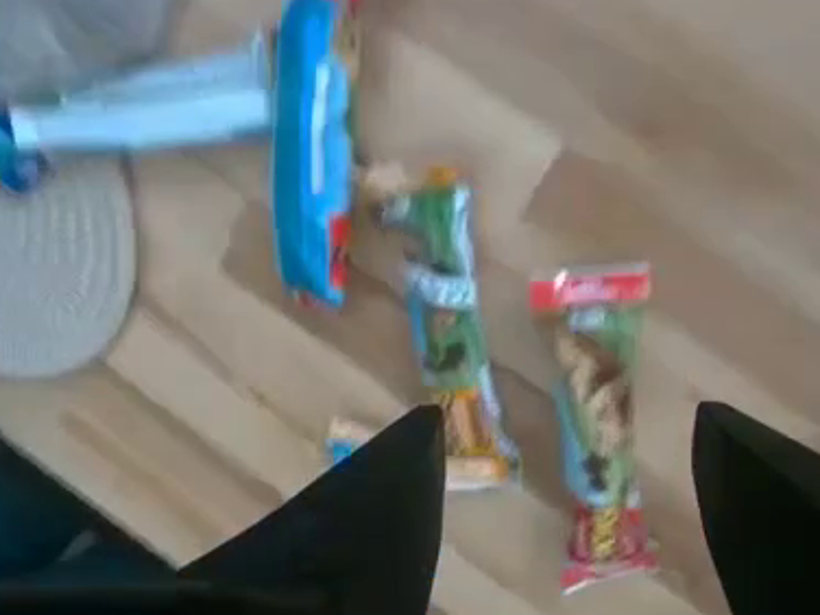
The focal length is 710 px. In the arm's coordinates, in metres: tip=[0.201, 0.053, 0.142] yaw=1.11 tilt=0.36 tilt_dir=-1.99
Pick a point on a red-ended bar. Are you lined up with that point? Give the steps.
Red-ended bar: pixel (594, 421)
Going straight down, the gripper lands at: (683, 208)
Gap right in the image ≈ -0.023 m
Gap up in the image ≈ -0.078 m
Image right, in the arm's axes = (cos(yaw), sin(yaw)) = (cos(1.11), sin(1.11)) = (0.445, 0.896)
Image up, in the arm's axes = (-sin(yaw), cos(yaw)) = (-0.896, 0.445)
Move = gap right × image right + gap up × image up = -0.023 × (0.445, 0.896) + (-0.078) × (-0.896, 0.445) = (0.060, -0.055) m
New position = tip + move = (0.201, 0.053) + (0.060, -0.055) = (0.261, -0.002) m
Distance to move = √(0.060² + (-0.055)²) = 0.081 m
Lined up (within 0.02 m)? 0.081 ≥ 0.02, so no
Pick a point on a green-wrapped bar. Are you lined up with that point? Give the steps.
Green-wrapped bar: pixel (448, 352)
Going straight down, the gripper lands at: (683, 208)
Gap right in the image ≈ -0.082 m
Gap up in the image ≈ -0.060 m
Image right, in the arm's axes = (cos(yaw), sin(yaw)) = (cos(1.11), sin(1.11)) = (0.445, 0.896)
Image up, in the arm's axes = (-sin(yaw), cos(yaw)) = (-0.896, 0.445)
Move = gap right × image right + gap up × image up = -0.082 × (0.445, 0.896) + (-0.060) × (-0.896, 0.445) = (0.017, -0.100) m
New position = tip + move = (0.201, 0.053) + (0.017, -0.100) = (0.218, -0.047) m
Distance to move = √(0.017² + (-0.100)²) = 0.101 m
Lined up (within 0.02 m)? 0.101 ≥ 0.02, so no
